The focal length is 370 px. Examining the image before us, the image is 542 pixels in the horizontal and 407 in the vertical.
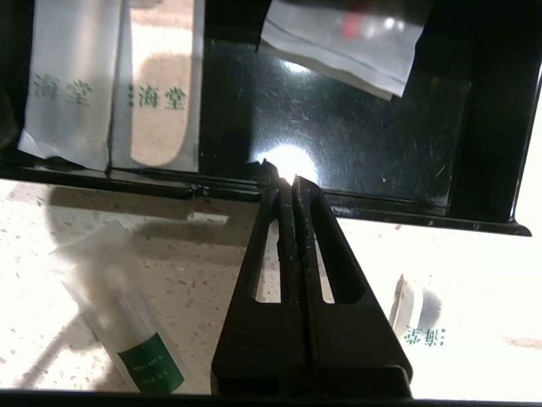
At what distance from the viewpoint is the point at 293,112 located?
175 millimetres

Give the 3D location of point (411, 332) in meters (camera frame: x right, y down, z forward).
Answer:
(0.075, 0.069, 0.198)

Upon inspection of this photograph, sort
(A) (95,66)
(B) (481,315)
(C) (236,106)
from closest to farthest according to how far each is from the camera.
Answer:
1. (A) (95,66)
2. (C) (236,106)
3. (B) (481,315)

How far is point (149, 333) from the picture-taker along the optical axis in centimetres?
18.3

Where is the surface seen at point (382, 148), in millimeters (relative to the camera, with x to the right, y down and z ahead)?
(54, -27, 181)

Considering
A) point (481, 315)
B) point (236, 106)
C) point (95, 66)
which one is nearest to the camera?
point (95, 66)

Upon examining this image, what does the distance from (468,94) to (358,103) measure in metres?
0.055

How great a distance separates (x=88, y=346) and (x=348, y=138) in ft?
0.551

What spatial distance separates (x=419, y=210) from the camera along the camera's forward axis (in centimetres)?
18.2

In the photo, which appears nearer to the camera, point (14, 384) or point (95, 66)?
point (95, 66)

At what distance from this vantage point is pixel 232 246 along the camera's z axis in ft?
0.607

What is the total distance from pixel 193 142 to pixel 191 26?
1.95 inches

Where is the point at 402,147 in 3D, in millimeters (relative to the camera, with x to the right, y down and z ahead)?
(64, -27, 182)

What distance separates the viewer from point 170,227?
0.595 ft

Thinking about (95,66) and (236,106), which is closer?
(95,66)

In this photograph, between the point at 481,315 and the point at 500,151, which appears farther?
the point at 481,315

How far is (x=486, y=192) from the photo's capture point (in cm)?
16.6

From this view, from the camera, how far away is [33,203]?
173 mm

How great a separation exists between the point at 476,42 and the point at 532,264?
12.2 centimetres

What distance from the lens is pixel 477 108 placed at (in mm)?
177

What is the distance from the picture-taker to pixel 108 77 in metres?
0.153

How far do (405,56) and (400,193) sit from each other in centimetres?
6.5

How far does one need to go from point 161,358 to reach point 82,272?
0.058m
